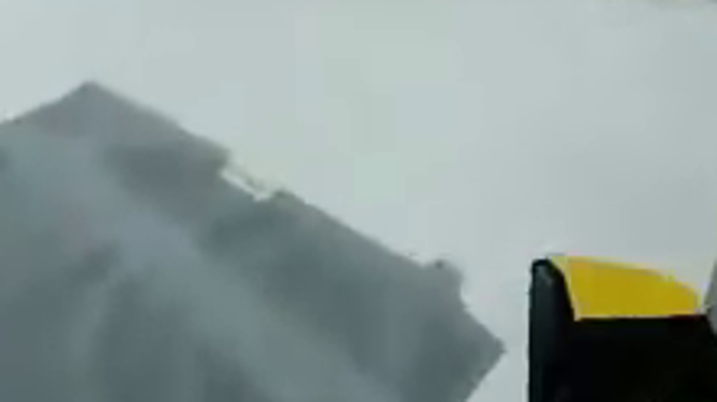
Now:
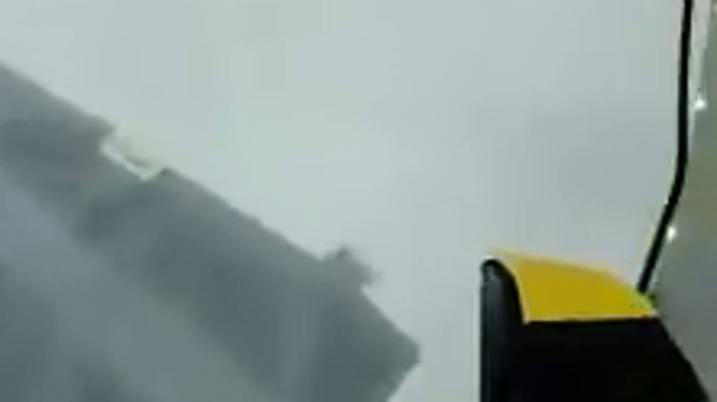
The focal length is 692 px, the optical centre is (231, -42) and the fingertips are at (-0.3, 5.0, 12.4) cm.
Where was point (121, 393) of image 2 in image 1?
[242, 386]
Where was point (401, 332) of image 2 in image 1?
[488, 331]
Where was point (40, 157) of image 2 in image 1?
[164, 180]
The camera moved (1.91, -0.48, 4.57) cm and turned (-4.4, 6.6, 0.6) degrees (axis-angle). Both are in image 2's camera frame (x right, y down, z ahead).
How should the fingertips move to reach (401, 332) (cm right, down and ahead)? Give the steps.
In image 1: (488, 331)
Lens distortion: too large to triangulate
Estimated depth ≈ 25.8 cm
Right of the camera ≈ 7.3 cm
Down from the camera ≈ 16.0 cm
Offset = (right, down, depth) - fingertips = (7.3, 16.0, 25.8) - (-0.3, 5.0, 12.4) = (7.6, 11.0, 13.4) cm
Between the fingers? no
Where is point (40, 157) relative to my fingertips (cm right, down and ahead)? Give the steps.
In image 1: (164, 180)
Lens distortion: too large to triangulate
Estimated depth ≈ 35.7 cm
Right of the camera ≈ -10.4 cm
Down from the camera ≈ 10.8 cm
Offset = (right, down, depth) - fingertips = (-10.4, 10.8, 35.7) - (-0.3, 5.0, 12.4) = (-10.1, 5.8, 23.3) cm
Between the fingers? no
